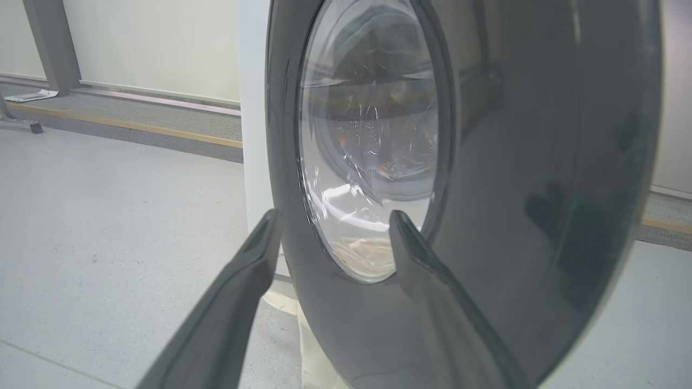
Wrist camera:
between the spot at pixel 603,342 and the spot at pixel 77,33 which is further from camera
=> the spot at pixel 77,33
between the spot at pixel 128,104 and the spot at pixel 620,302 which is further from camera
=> the spot at pixel 128,104
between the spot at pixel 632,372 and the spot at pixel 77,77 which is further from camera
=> the spot at pixel 77,77
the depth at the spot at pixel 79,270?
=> 26 inches
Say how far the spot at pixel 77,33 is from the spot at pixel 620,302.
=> 102 inches
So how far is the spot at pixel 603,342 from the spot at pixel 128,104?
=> 87 inches
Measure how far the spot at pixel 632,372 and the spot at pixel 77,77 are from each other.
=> 101 inches
